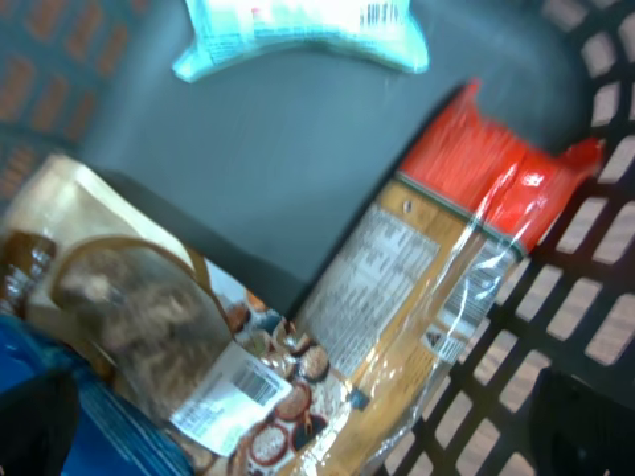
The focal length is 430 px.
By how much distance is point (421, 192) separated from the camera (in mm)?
216

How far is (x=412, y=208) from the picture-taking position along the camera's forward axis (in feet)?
0.716

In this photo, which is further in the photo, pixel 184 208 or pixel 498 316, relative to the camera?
pixel 184 208

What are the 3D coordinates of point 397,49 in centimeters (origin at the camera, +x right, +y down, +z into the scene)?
(3.9, -9.3, 21.3)

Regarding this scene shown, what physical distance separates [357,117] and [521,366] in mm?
147

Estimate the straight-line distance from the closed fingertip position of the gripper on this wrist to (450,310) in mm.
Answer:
126

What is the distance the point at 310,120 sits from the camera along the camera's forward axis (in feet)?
0.773

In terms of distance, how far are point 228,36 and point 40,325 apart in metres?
0.173

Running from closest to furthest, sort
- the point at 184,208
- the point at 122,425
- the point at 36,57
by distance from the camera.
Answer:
1. the point at 36,57
2. the point at 122,425
3. the point at 184,208

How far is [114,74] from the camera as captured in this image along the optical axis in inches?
8.37

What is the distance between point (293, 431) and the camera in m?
0.218

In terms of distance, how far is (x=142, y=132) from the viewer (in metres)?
0.232

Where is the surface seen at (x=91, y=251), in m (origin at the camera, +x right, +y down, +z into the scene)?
(-0.114, 0.007, 0.212)

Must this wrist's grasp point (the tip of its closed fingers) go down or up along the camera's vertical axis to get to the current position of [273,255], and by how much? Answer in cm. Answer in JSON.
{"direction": "up", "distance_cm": 2.4}

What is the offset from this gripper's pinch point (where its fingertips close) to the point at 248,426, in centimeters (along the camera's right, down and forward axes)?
(-3.1, 6.3, 12.3)

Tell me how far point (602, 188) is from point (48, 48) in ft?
0.802

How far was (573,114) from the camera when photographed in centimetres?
23.2

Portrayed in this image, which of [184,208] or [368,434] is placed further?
[184,208]

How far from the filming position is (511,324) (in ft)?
0.680

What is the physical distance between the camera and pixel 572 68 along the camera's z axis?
228 millimetres

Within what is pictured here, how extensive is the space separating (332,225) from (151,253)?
0.099 meters

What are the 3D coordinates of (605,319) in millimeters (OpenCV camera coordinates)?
(108, 31, 165)

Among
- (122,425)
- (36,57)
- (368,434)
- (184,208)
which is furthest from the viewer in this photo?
(184,208)

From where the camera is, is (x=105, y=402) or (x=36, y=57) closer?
(x=36, y=57)

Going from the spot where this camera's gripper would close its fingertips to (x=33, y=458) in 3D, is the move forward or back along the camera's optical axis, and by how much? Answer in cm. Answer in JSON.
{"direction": "back", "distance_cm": 1.8}

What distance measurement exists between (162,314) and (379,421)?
4.76 inches
